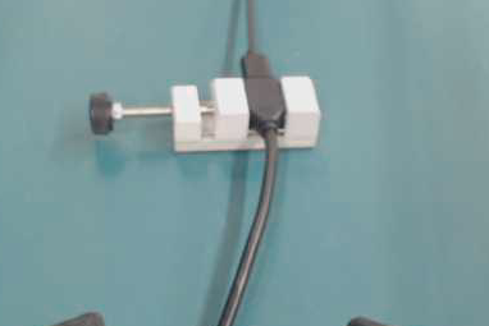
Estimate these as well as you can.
The span of the white block @ (231, 111) from edge to edge is 0.014 m.
Between the white block @ (231, 111) and the black knob @ (100, 105), the distance is 0.056 m.
End to end, the white block @ (231, 111) spans about 0.026 m.
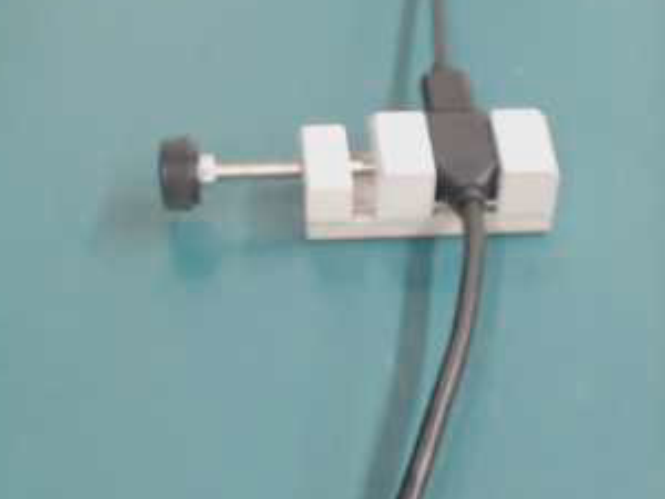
Between the white block @ (404, 171) and the black knob @ (178, 158), the distance is 0.055 m.
